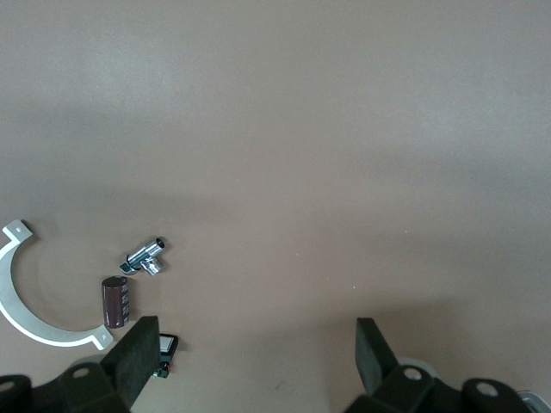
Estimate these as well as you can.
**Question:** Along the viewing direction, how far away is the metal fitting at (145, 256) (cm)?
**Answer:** Maybe 40.7 cm.

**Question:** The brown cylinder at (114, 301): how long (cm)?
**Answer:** About 6.7 cm, I think.

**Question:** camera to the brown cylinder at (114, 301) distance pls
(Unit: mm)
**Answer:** Approximately 420 mm.

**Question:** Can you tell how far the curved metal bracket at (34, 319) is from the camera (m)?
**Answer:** The curved metal bracket at (34, 319) sits about 0.456 m away.

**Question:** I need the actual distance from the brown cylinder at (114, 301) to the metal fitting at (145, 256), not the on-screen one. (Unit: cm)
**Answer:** That's roughly 7.4 cm.

